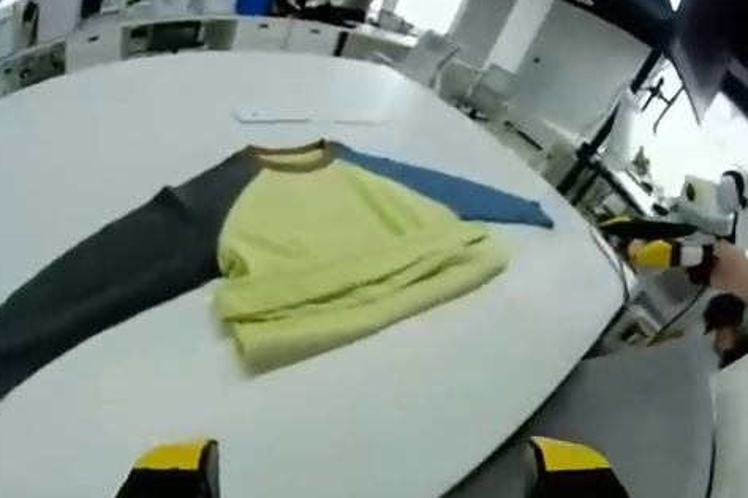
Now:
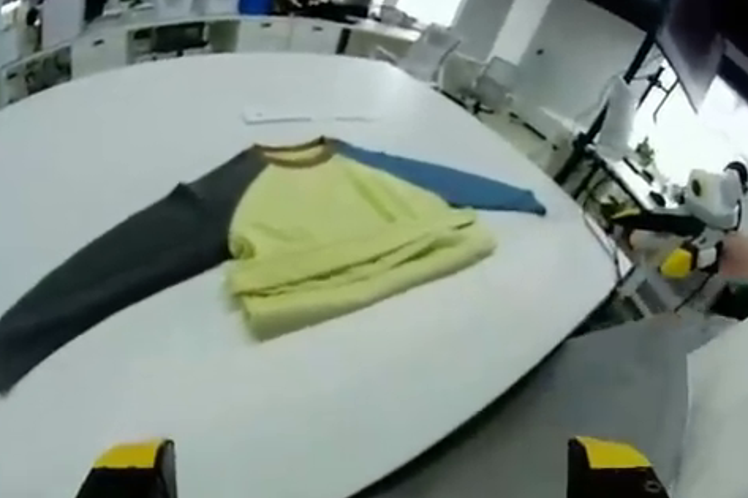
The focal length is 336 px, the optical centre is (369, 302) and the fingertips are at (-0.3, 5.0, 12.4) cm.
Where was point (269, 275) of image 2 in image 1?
[264, 297]
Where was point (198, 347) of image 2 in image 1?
[182, 381]
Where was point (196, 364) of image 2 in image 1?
[180, 402]
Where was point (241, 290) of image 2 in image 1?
[232, 314]
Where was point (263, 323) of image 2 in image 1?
[257, 353]
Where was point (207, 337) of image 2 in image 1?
[195, 368]
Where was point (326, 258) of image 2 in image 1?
[328, 277]
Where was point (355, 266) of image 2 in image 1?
[360, 287]
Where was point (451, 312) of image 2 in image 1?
[465, 338]
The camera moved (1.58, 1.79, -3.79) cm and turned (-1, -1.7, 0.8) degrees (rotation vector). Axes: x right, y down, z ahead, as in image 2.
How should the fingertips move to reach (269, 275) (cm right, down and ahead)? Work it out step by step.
Match in image 1: (264, 297)
Lens distortion: small
With the camera's turn undone = (264, 297) rotated by (1, 1.7, -0.8) degrees = (275, 293)
Parallax in y = 293 - 275 = 18 px
Pixels from centre = 293 - 302 = -9 px
Depth = (focal length * move down - pixels from centre * move ahead) / parallax = (336 * 1.79 - (-9) * (-3.79)) / 18 = (601.44 - 34.11) / 18 = 567.33 / 18 = 31.5 cm
Right of the camera ≈ -9.7 cm
Down from the camera ≈ -2.6 cm
From the fingertips = (right, down, depth) - fingertips = (-9.7, -2.6, 31.5) - (-0.3, 5.0, 12.4) = (-9.4, -7.6, 19.1) cm
Would closing now pinch that exact spot? no
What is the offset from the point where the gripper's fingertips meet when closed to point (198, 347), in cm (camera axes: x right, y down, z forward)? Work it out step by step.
Match in image 1: (182, 381)
Lens distortion: too large to triangulate
Estimated depth ≈ 25.9 cm
Right of the camera ≈ -14.6 cm
Down from the camera ≈ 3.8 cm
From the fingertips = (right, down, depth) - fingertips = (-14.6, 3.8, 25.9) - (-0.3, 5.0, 12.4) = (-14.3, -1.2, 13.5) cm
Would closing now pinch that exact spot? no
